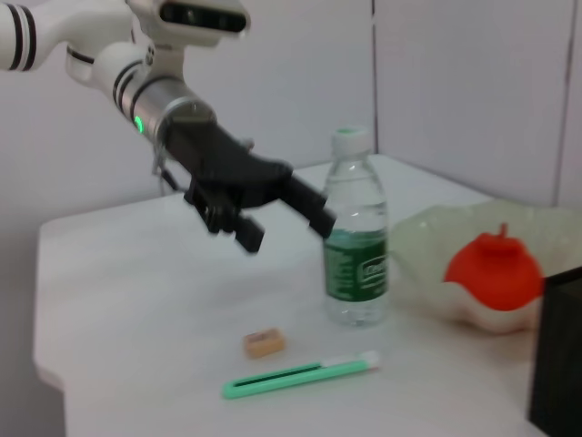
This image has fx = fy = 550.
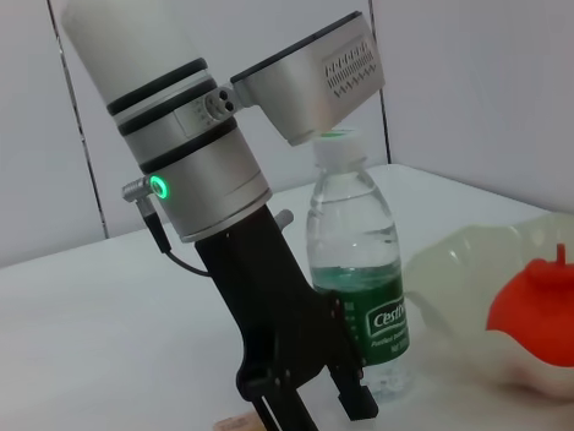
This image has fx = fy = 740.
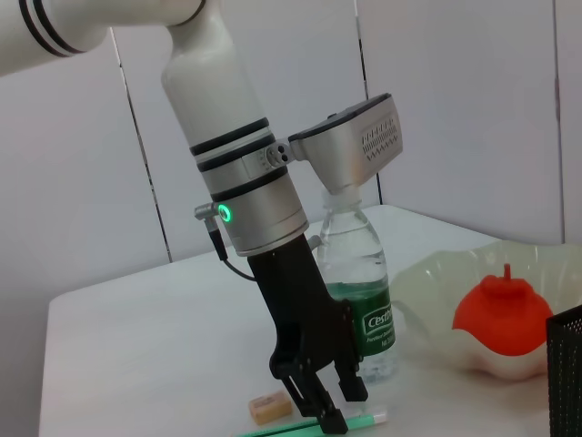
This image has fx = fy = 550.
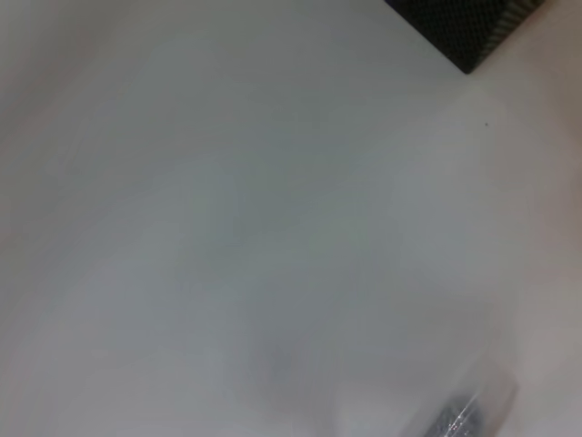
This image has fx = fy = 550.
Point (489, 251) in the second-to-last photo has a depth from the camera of 0.599 metres.
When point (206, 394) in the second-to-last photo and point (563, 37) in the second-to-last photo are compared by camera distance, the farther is point (563, 37) in the second-to-last photo.
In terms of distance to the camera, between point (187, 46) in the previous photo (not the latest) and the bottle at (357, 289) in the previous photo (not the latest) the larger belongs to the bottle at (357, 289) in the previous photo (not the latest).
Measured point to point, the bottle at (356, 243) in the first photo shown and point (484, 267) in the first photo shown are 0.114 metres apart.
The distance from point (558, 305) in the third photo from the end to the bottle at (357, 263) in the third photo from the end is 0.126 metres.
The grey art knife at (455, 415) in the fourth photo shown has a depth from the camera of 0.196 metres.
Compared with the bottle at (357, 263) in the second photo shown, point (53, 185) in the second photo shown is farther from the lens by 0.426 metres.
